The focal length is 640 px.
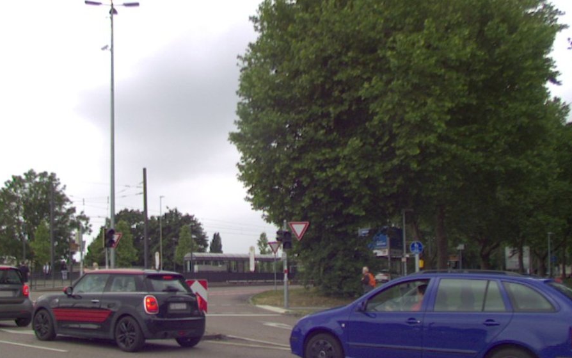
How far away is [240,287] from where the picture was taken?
5577 cm

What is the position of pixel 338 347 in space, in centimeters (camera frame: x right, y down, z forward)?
(71, 226, 882)

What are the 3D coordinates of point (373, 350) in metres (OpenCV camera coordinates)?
(1.13, 2.18, 8.38)

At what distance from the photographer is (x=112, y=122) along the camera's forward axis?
101ft

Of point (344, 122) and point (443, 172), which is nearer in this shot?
point (344, 122)

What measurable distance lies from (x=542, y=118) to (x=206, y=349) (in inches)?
1319

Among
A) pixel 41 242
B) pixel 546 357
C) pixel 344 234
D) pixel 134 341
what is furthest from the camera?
pixel 41 242

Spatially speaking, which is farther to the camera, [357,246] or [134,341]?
[357,246]

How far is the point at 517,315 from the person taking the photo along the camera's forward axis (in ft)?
24.6

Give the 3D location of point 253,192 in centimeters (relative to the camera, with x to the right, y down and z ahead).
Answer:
(-176, 68, 3349)

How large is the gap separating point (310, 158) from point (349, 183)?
2.30 m

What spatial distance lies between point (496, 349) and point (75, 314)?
7289 millimetres

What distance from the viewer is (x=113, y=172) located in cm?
3032

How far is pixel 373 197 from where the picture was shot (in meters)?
29.9

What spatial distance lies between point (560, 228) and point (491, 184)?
24.9m

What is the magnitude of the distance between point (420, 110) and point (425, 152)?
3.89m

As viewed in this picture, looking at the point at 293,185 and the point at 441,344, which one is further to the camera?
the point at 293,185

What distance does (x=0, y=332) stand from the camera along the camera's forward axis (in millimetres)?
13391

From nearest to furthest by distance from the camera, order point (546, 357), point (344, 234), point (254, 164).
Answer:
point (546, 357)
point (254, 164)
point (344, 234)

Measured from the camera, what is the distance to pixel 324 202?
96.3 feet

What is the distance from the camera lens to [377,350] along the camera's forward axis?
8.34m

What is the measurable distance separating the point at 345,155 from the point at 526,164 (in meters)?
14.9

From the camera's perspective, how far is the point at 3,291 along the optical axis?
46.7ft
